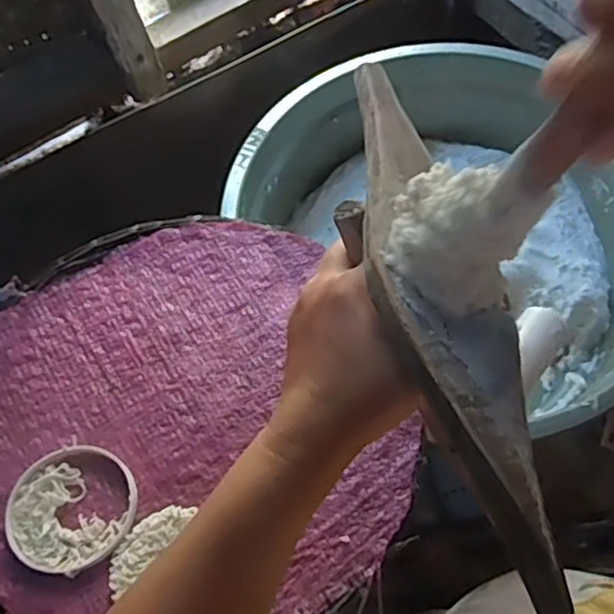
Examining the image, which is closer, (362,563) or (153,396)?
(362,563)

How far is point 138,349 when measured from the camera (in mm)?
543

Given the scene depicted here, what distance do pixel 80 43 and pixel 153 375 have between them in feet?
1.434

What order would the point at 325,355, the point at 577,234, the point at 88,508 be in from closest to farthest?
the point at 325,355 < the point at 88,508 < the point at 577,234

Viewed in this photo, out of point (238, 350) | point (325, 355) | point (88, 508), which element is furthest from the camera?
point (238, 350)

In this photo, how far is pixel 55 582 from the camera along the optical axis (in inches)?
18.23

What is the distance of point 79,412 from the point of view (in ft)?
1.708

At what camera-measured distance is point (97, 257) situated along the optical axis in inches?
22.99

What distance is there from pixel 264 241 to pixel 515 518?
1.242 ft

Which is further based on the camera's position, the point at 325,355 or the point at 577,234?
the point at 577,234

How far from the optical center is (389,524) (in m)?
0.452

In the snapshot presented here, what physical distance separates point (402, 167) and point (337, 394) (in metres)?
0.111

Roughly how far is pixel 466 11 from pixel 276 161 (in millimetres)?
297

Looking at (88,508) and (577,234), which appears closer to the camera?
(88,508)

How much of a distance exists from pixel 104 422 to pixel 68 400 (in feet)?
0.113

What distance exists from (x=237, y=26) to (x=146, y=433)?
60.6 centimetres

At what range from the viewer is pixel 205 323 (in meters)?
0.549

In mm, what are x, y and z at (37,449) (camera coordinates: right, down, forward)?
(-200, 107, 506)

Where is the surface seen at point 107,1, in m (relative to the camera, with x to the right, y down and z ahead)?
(-0.188, -0.289, 0.646)

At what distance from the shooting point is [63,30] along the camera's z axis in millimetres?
750

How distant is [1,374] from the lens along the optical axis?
535 mm

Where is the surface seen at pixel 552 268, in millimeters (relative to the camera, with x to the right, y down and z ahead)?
(252, -39, 673)

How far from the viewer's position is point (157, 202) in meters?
0.945
